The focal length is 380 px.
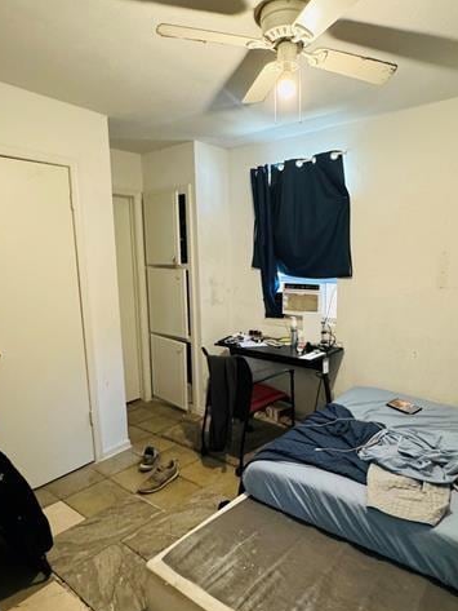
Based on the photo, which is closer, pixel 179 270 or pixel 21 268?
pixel 21 268

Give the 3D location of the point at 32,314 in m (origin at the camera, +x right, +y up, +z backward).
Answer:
(-1.23, -0.06, -2.63)

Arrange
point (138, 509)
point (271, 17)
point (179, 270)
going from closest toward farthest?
point (271, 17), point (138, 509), point (179, 270)

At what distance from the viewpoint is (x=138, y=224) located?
13.3 feet

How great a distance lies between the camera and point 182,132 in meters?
3.24

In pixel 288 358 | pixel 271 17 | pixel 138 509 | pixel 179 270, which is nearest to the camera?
pixel 271 17

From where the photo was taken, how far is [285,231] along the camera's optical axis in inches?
131

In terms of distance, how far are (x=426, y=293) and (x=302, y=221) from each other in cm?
119

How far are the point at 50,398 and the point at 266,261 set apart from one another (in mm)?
2011

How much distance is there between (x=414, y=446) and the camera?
188 centimetres

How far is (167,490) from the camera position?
102 inches

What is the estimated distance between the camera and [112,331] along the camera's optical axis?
3.08m

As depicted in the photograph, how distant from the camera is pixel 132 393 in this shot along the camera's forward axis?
424cm

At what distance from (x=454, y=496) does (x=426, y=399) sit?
4.11ft

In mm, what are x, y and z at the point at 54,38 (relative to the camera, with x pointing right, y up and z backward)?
(-788, 1242, -1894)

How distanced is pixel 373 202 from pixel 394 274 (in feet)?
1.93

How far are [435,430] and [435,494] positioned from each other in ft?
2.43

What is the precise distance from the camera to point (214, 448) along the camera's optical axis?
2902mm

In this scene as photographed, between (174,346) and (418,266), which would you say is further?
(174,346)

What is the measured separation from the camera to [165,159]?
12.4 ft

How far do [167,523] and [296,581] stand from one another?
107 cm

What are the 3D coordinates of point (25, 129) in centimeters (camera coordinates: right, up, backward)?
(-123, 108, -254)
